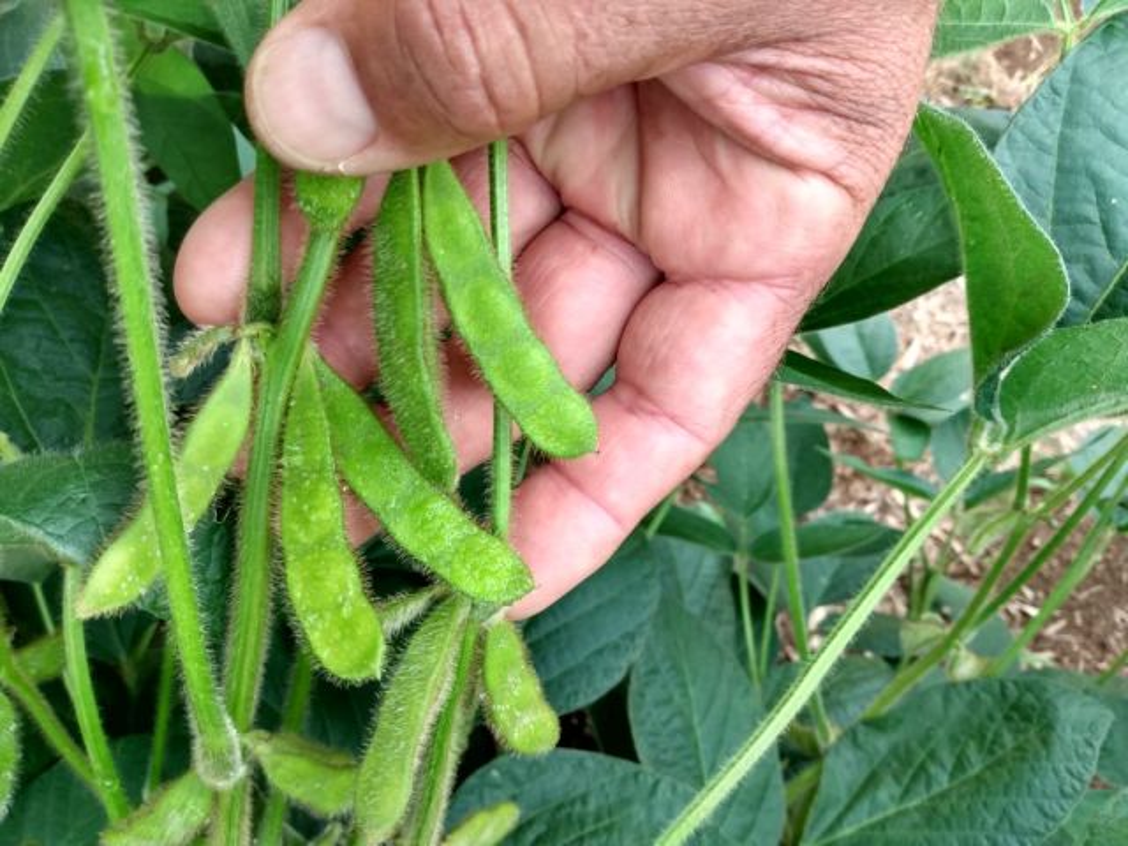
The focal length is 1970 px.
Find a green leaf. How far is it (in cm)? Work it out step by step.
Position in the image: (994, 247)
Edges: (952, 117), (1026, 342)
Apparent size = sqrt((1026 - 952)^2 + (342 - 117)^2) = 237 px
Real size ≈ 3.9 cm
Distance = focal length * real size / apparent size = 1970 * 3.9 / 237 = 32.4 cm
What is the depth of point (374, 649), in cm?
29.4
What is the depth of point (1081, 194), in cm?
35.1
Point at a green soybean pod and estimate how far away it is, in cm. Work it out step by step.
Position in the image: (323, 543)
Edges: (305, 356), (351, 681)
Apparent size = sqrt((351 - 305)^2 + (681 - 356)^2) = 328 px
Real size ≈ 4.9 cm
Distance = focal length * real size / apparent size = 1970 * 4.9 / 328 = 29.4 cm
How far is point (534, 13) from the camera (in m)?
0.293
